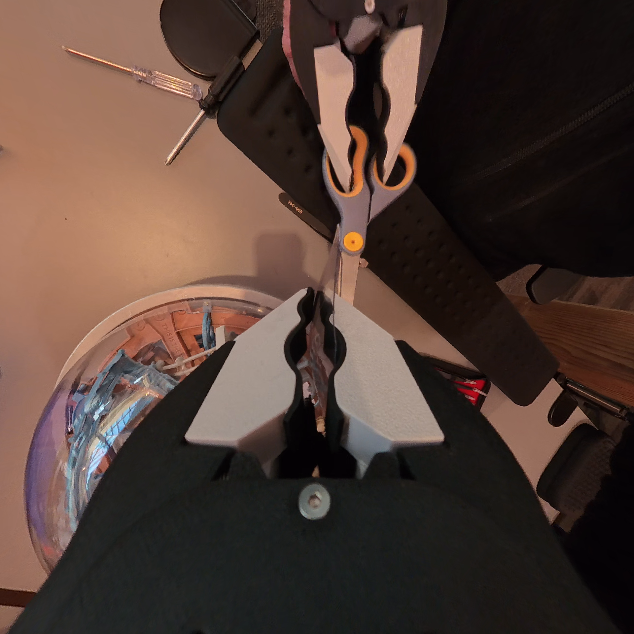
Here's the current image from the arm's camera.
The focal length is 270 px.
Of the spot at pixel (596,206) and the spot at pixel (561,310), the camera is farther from the spot at pixel (561,310).
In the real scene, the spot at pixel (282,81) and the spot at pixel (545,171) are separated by 9 inches, point to point.
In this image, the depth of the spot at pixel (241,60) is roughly 9 inches.
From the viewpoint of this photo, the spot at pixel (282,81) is 9 inches away.
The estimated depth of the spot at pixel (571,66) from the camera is 7 inches.
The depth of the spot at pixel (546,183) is 9 inches.
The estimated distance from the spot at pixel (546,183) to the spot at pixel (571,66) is 3 inches.
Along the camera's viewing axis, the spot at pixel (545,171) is 9 inches out.
